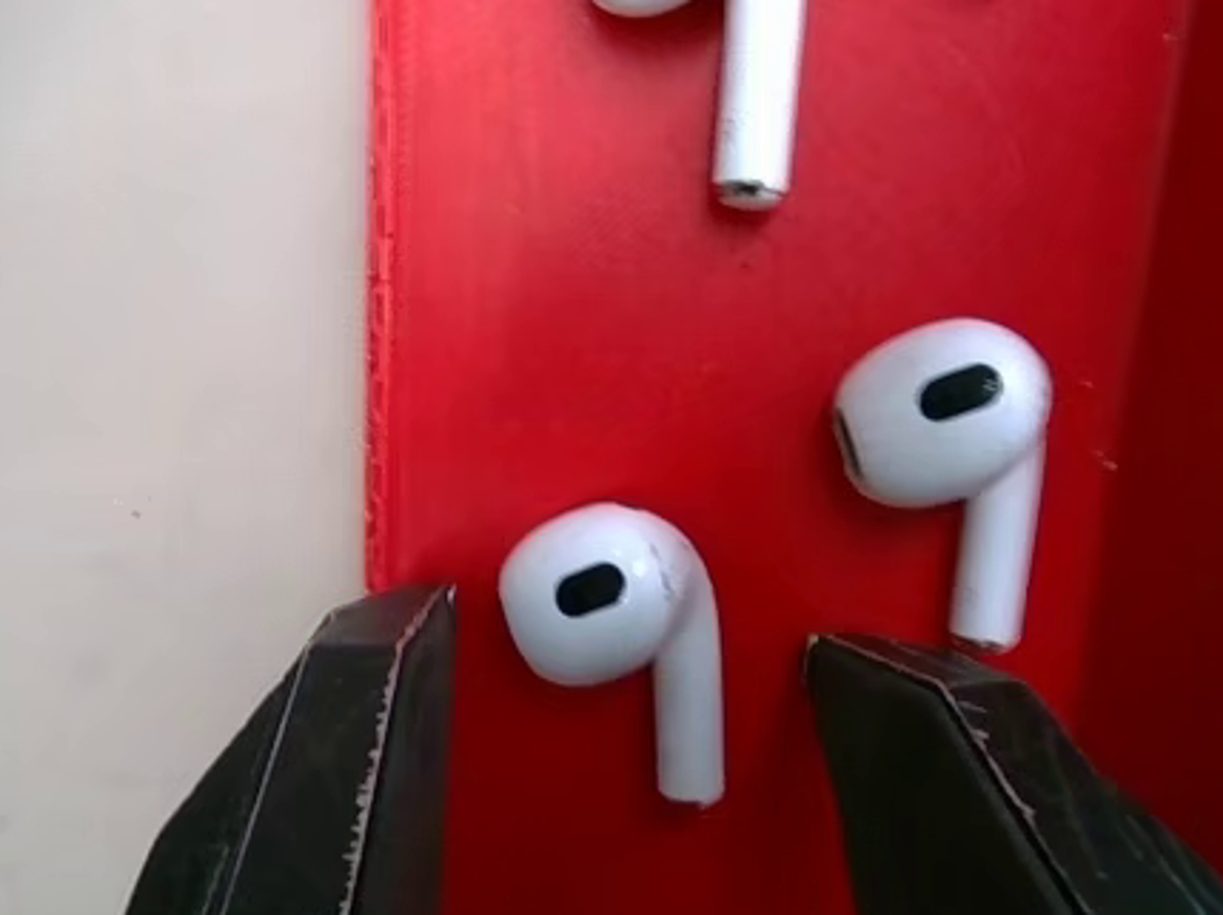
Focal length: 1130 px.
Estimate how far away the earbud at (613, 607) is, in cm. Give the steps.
Physical size ≈ 2.4 cm
Endpoints: (534, 531), (723, 713)
Size in pixels = √((723 − 534)² + (713 − 531)²) = 262 px
Distance = focal length × physical size ÷ size in pixels = 1130 × 2.4 ÷ 262 = 10.4 cm
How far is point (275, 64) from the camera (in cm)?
9.5
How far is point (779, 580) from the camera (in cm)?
10.5
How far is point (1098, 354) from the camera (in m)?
0.103
